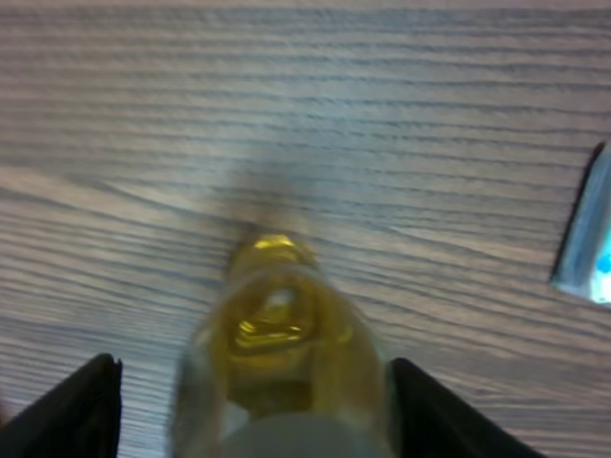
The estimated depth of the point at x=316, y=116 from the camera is 197 millimeters.
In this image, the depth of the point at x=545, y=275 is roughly 212 millimeters.
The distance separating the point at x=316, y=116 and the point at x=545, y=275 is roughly 136 millimeters.
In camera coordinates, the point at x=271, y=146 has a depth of 195 millimeters.
